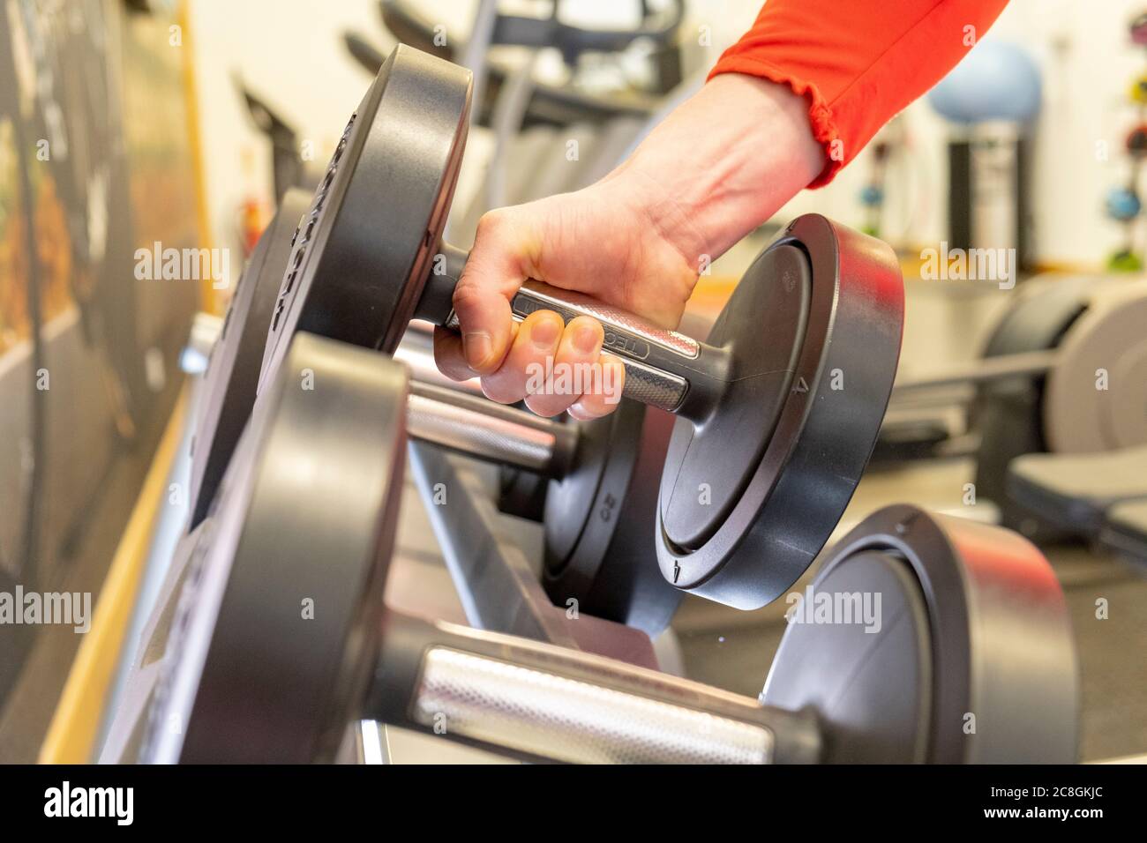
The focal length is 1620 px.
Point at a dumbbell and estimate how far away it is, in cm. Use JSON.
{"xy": [545, 697], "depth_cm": 53.4}
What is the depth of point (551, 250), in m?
0.729
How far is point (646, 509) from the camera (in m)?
0.786
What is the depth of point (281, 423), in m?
0.473
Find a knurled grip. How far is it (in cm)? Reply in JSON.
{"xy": [630, 344], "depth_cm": 68.8}
